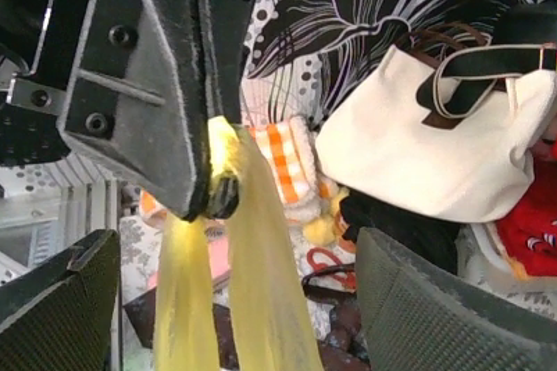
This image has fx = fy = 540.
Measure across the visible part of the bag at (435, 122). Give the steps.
Actual size ≈ 25.3 cm
Edges: (352, 93), (530, 156)
Apparent size = √((530 - 352)² + (156 - 93)²) = 189 px
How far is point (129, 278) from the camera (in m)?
0.753
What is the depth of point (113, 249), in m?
0.141
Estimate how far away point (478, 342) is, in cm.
7.3
